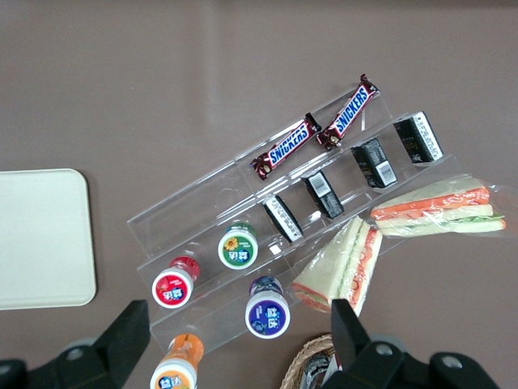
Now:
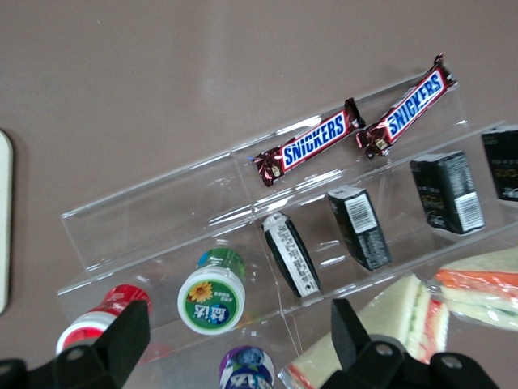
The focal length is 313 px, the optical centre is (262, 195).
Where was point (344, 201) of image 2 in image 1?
[308, 178]
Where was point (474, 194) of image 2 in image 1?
[387, 162]
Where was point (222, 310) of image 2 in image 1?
[245, 253]
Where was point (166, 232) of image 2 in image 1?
[198, 223]
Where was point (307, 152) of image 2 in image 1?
[285, 153]
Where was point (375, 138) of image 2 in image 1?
[330, 136]
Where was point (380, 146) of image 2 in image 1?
[334, 141]
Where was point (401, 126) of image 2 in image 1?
[345, 125]
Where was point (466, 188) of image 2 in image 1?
[381, 159]
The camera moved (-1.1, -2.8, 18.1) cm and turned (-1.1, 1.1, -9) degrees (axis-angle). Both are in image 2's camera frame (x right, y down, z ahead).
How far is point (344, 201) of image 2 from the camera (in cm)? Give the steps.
Same point in image 1: (308, 178)
Lens distortion: small
Corrected for the turn = (308, 178) rotated by (1.1, -1.1, 9) degrees = (305, 179)
Shift in x = 305 - 344 = -39 px
Pixels from centre = 305 - 262 = 43 px
Depth = (focal length × move right - pixels from centre × move ahead) / shift = (313 × (-1.1) - 43 × 18.1) / (-39) = (-344.3 - 778.3) / (-39) = -1122.6 / (-39) = 28.8 cm
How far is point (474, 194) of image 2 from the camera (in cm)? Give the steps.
Same point in image 1: (387, 162)
Lens distortion: small
Corrected for the turn = (387, 162) rotated by (1.1, -1.1, 9) degrees = (384, 176)
Shift in x = 384 - 474 = -90 px
Pixels from centre = 384 - 262 = 122 px
Depth = (focal length × move right - pixels from centre × move ahead) / shift = (313 × (-1.1) - 122 × 18.1) / (-90) = (-344.3 - 2208.2) / (-90) = -2552.5 / (-90) = 28.4 cm
